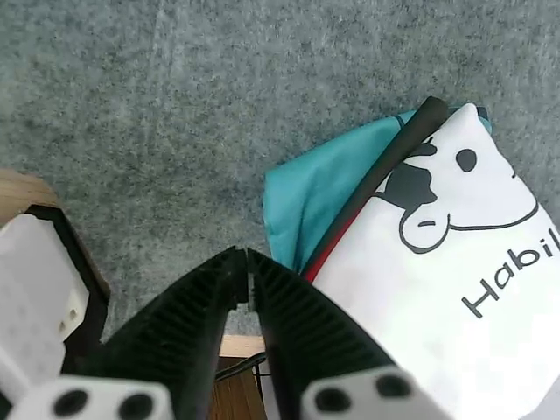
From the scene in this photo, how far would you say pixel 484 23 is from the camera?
21.9 cm

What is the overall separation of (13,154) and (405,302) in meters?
0.197

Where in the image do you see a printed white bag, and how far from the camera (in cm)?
(455,263), 18.8 cm

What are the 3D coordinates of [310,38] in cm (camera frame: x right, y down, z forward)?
(1.8, -8.4, 20.2)

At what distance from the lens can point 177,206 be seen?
21.6cm

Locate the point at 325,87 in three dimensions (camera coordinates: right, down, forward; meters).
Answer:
(0.027, -0.062, 0.212)

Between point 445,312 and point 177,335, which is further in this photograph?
point 445,312

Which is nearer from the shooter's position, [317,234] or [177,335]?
[177,335]

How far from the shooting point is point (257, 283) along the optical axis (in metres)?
0.118

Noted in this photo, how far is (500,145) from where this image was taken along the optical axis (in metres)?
0.245

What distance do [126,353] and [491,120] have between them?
0.235 m

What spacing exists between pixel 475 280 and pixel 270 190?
0.107 meters

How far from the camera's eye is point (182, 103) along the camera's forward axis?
0.199 meters

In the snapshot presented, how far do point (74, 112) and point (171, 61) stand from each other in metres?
0.052

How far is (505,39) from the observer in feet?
0.736

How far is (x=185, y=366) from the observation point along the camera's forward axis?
0.085m

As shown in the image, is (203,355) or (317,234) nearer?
(203,355)

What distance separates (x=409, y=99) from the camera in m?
0.222
